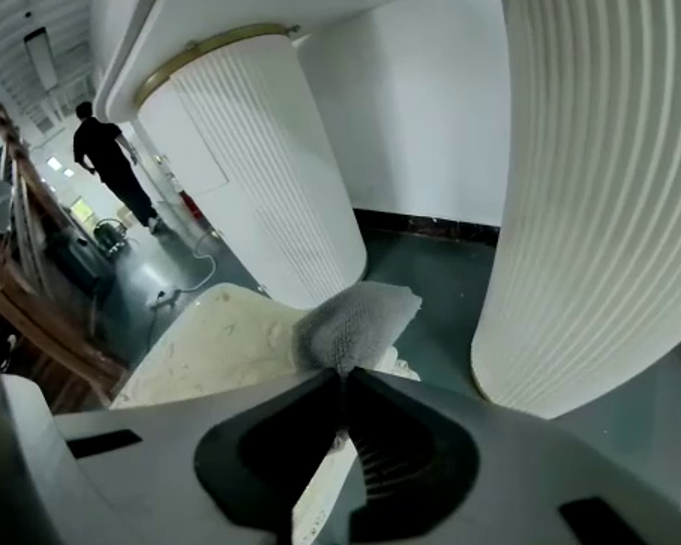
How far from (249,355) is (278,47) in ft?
1.747

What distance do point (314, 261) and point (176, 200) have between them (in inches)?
119.01

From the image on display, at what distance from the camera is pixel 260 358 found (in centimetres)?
16.4

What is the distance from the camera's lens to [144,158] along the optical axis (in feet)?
7.247

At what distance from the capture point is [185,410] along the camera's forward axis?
6.5cm

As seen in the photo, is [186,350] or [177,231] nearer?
[186,350]

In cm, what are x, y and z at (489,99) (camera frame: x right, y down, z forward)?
(35.6, -40.3, 38.8)

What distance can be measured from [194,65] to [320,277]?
22.07 inches

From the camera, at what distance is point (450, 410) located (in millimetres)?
66

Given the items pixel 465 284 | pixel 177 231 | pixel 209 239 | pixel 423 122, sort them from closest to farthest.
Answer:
pixel 423 122, pixel 465 284, pixel 209 239, pixel 177 231

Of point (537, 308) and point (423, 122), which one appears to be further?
point (423, 122)

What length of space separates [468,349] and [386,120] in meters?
0.672

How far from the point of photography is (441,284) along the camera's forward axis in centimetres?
66.7

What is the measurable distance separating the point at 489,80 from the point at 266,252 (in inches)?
27.02

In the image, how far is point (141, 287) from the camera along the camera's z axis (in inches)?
52.89

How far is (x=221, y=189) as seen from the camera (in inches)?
16.54

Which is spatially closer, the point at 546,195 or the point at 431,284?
the point at 546,195

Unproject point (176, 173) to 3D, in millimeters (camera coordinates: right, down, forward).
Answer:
(-368, -214, 412)

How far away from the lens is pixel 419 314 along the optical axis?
62.8cm

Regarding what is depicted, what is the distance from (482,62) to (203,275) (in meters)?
1.460

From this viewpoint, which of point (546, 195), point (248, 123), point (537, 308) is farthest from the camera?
point (248, 123)

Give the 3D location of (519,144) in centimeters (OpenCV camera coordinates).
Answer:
(16.9, -11.7, 15.9)

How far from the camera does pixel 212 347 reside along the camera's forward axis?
18.9cm
